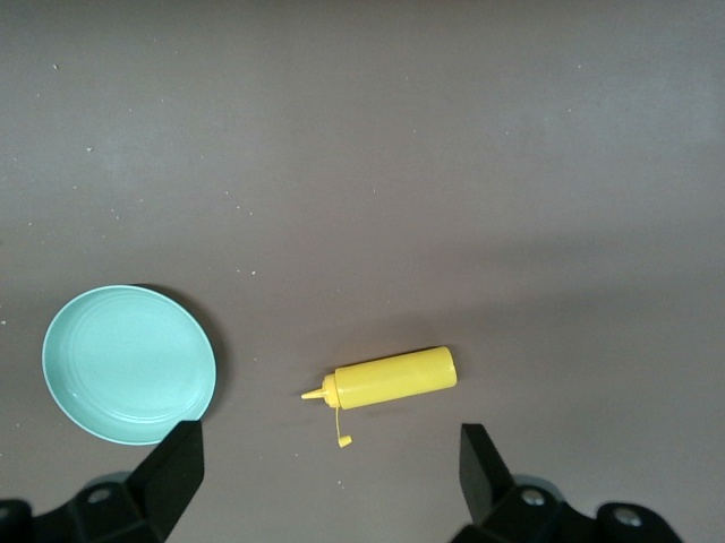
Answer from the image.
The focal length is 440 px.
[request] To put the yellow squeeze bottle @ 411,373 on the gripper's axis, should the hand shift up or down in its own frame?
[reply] down
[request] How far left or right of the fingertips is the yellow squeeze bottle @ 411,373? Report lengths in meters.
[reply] 0.066 m right
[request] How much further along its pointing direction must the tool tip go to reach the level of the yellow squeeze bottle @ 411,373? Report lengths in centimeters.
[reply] 32.4 cm
